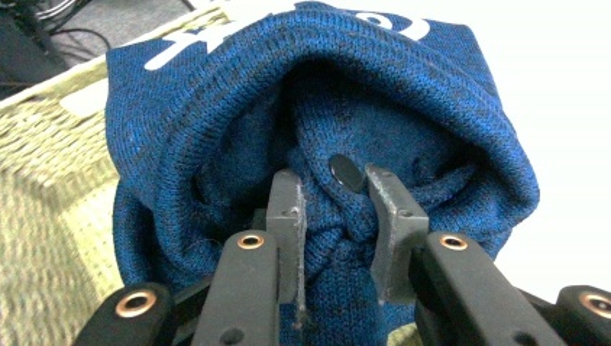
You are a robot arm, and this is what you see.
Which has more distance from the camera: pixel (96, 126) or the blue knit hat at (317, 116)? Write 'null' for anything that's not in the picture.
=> pixel (96, 126)
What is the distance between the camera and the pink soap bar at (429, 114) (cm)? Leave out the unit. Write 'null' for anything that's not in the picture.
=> null
